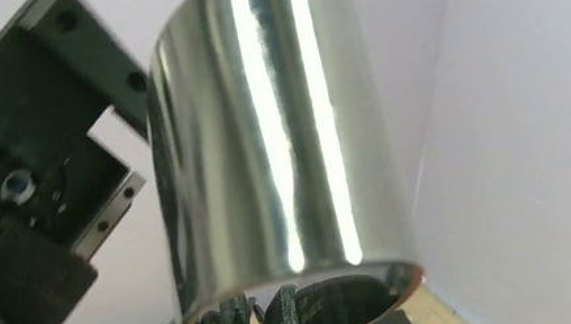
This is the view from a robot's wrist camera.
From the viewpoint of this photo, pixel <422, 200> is 102.6 cm away.
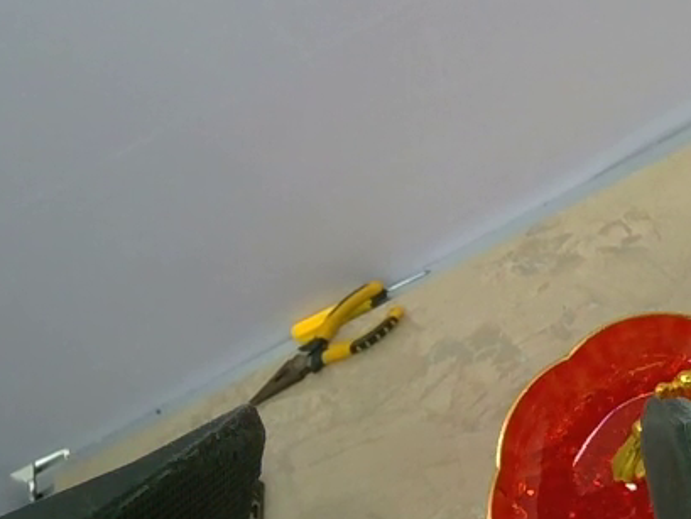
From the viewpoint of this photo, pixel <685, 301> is 55.8 cm away.
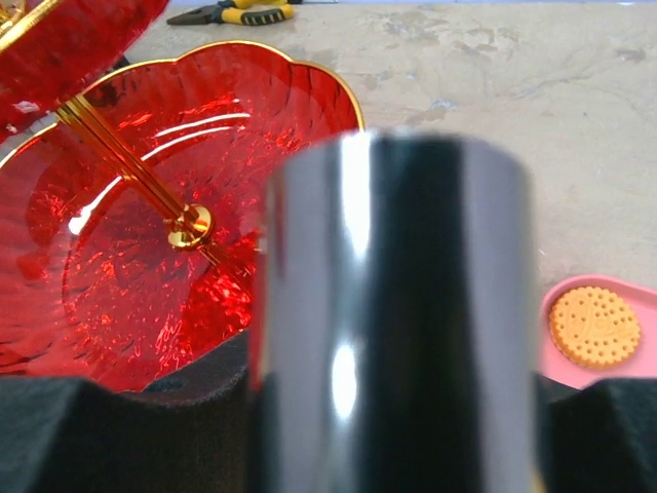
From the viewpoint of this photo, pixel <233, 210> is 22.6 cm away.
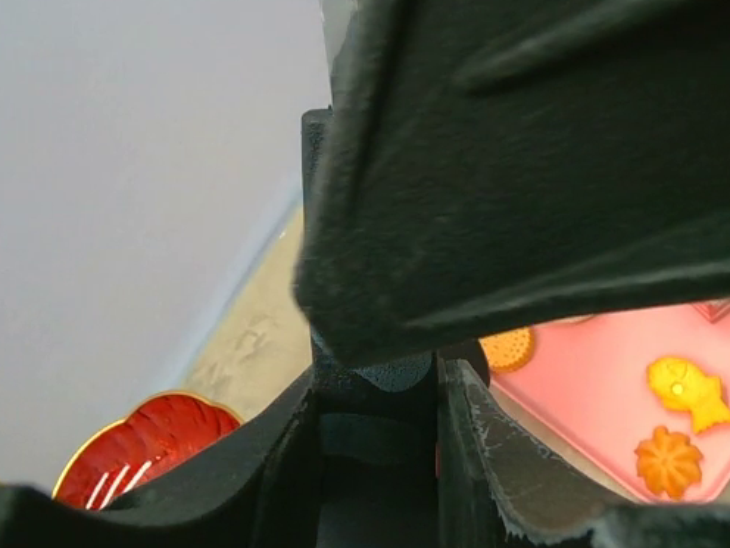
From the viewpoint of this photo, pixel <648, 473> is 39.8 cm away.
